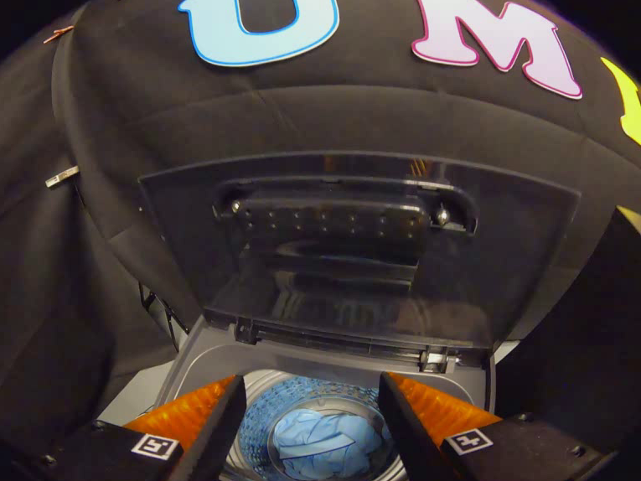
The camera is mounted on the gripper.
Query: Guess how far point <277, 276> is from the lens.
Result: 236 millimetres
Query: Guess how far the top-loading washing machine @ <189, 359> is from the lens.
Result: 276 millimetres
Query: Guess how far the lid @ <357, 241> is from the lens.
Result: 190 millimetres
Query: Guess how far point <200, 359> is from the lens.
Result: 279 millimetres
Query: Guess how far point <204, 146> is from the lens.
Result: 485 millimetres
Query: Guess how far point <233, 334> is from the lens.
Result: 298 millimetres
